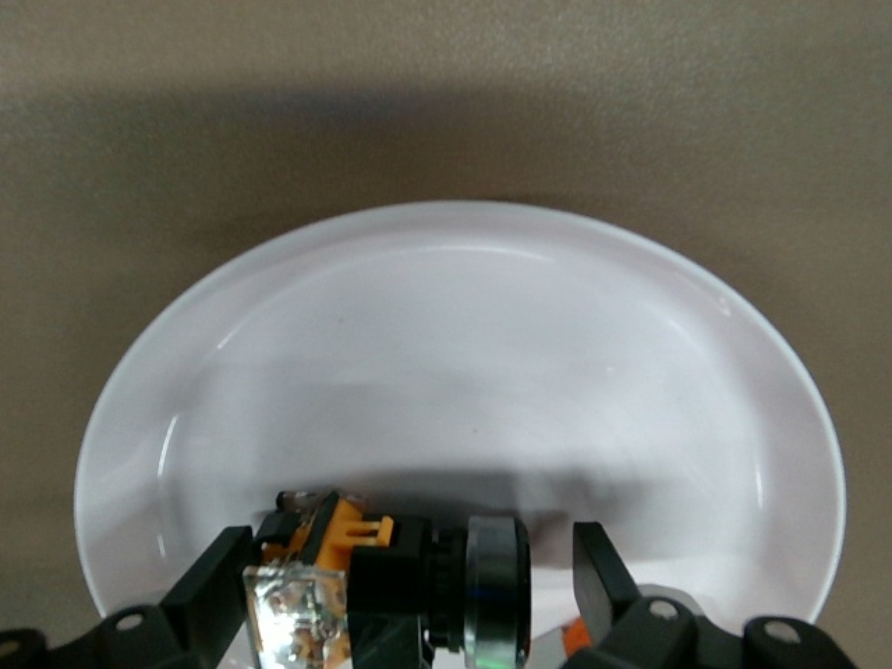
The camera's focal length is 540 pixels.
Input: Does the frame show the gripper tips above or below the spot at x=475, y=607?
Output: The gripper tips appear above the spot at x=475, y=607 in the frame.
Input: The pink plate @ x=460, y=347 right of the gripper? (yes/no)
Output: yes
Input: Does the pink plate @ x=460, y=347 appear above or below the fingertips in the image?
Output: The pink plate @ x=460, y=347 appears above the fingertips in the image.
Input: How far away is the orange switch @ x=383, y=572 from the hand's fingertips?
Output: Around 4 cm, I'd say.
